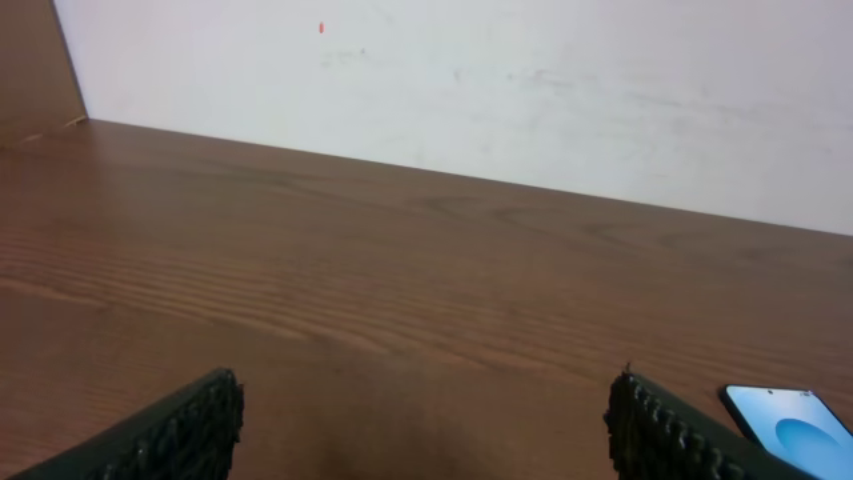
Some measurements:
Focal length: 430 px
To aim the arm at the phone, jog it 0.252 m right and 0.175 m down.
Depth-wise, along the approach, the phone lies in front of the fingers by 0.145 m.
